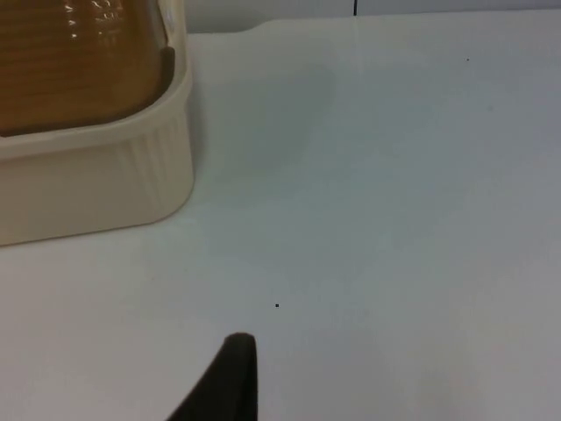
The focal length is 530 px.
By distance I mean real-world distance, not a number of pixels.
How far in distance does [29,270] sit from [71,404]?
141mm

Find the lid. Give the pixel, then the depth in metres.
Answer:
[79, 60], 0.384 metres

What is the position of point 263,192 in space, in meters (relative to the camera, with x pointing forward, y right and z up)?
(0.533, -0.016, 0.033)

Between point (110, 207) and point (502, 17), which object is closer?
point (110, 207)

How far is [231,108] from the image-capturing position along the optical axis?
0.622m

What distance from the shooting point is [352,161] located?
557mm

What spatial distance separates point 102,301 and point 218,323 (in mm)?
103

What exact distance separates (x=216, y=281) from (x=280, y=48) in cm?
36.5

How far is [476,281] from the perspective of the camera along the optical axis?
0.457 metres

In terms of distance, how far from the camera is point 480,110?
60.2cm

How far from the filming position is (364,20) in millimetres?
732

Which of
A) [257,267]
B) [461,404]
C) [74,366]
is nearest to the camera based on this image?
[461,404]

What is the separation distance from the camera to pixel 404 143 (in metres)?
0.572

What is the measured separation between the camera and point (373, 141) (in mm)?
575

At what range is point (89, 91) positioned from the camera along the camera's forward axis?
1.277ft

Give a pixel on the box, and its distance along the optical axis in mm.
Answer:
[88, 183], 443 mm

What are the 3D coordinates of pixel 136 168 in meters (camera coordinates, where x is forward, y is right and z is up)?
(0.442, -0.118, 0.047)

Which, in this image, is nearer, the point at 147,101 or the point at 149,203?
the point at 147,101

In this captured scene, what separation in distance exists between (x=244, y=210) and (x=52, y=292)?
186 mm
